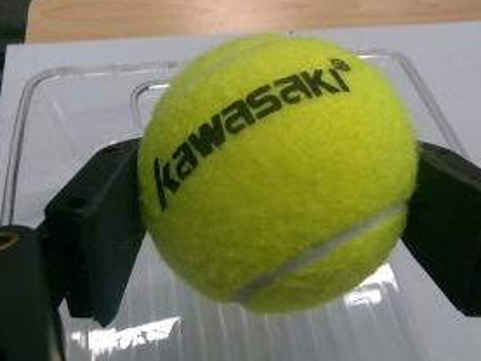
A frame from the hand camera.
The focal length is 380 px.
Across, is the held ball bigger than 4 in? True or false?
false

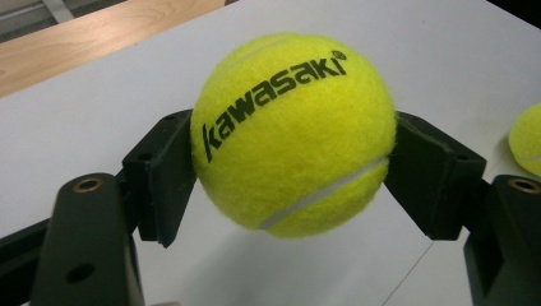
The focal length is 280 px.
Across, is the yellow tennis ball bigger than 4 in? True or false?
false

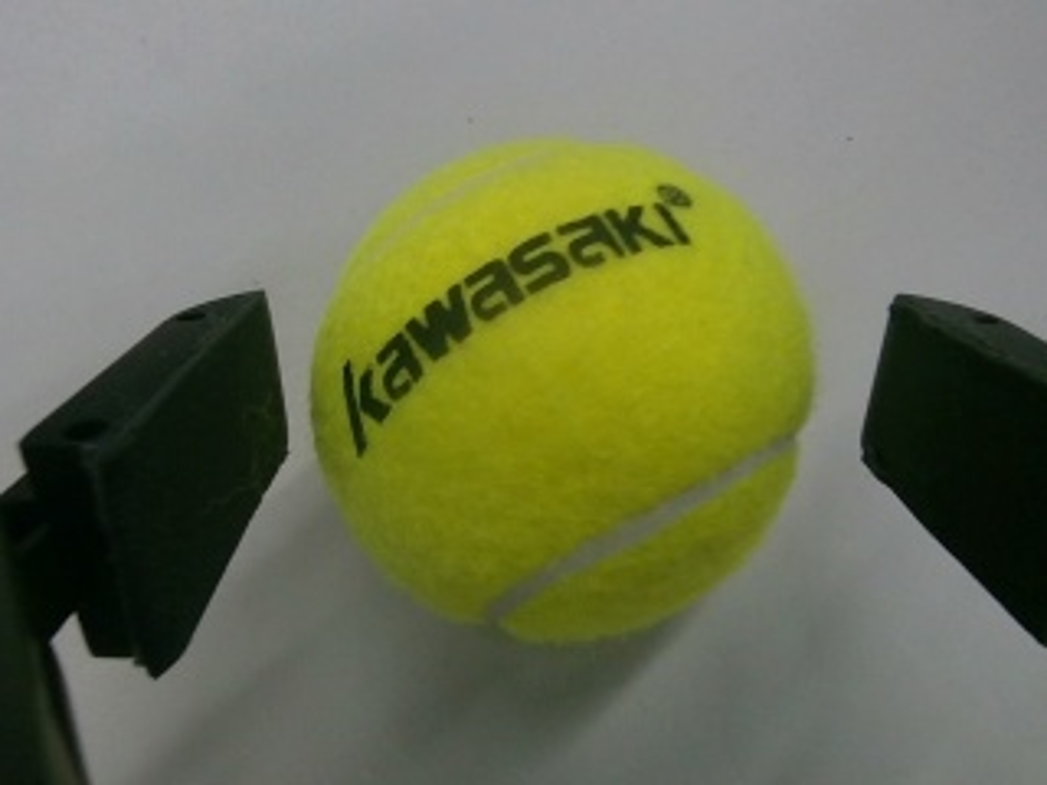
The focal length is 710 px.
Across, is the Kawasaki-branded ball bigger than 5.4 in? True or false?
false

